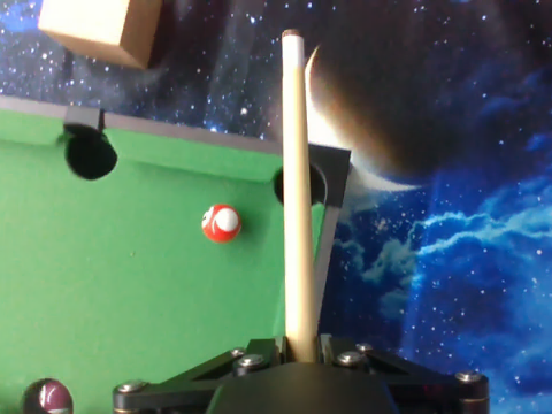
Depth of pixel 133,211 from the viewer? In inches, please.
Pixel 133,211 sits about 14.2 in away.
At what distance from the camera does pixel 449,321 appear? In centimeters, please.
Depth: 39.6 cm.
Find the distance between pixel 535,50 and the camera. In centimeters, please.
It's 39.2 cm away.
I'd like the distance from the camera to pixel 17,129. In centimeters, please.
34.9 cm or so.
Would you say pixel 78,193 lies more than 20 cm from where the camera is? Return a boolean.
true
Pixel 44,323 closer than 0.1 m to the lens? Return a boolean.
false
